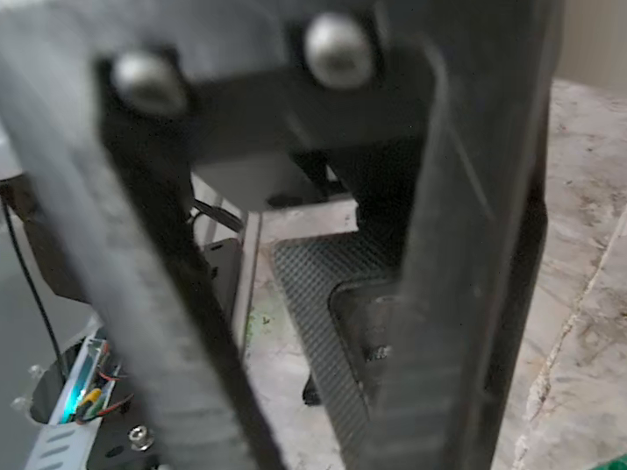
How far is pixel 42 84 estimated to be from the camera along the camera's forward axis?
6.8 cm

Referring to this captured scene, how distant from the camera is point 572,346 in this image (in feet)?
1.026

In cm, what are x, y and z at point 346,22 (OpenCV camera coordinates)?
(0.4, -2.0, 6.1)

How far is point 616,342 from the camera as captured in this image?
0.303 metres

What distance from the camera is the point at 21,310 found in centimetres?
55.6

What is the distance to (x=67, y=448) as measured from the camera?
401mm

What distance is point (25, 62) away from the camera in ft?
0.226

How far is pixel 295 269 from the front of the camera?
0.137 m

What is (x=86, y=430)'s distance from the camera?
40.8 cm

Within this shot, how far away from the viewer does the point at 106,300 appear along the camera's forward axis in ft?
0.222
